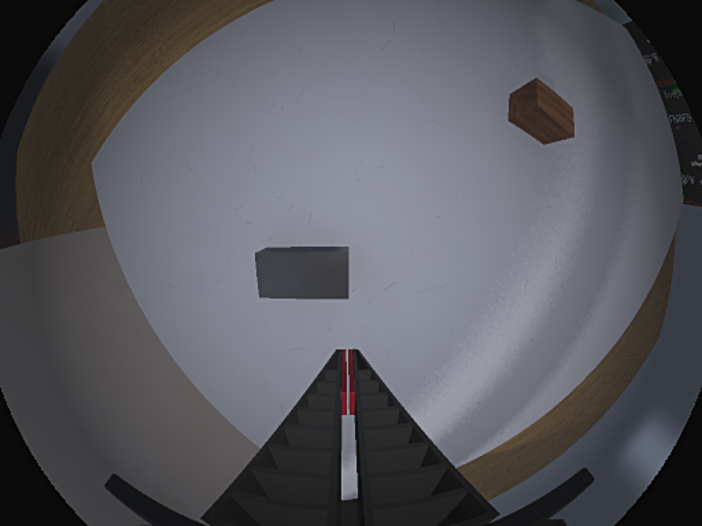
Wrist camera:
If the end effector travels 1.5 inches straight along where it's pointed, does it stop short of the block @ 303,273?
1: Yes
2: No
2
How far above or below the gripper's pointing line is the block @ 303,273 in the wrist camera image?
1: down: 1.6 inches
2: up: 1.6 inches
2
Need the vertical delta between the gripper's pointing axis and the block @ 540,113 in gripper coordinates.
1: down: 5.6 inches
2: up: 5.6 inches
2
what's the side-to-side gap from the fingers to the block @ 303,273
1: right: 0.9 inches
2: left: 0.9 inches
2
